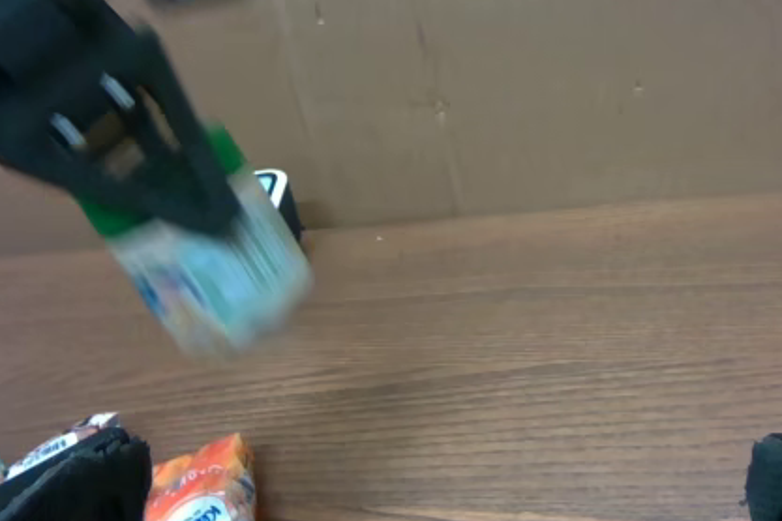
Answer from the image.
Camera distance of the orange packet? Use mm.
300
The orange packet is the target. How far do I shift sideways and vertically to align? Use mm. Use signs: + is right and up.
-130, -177
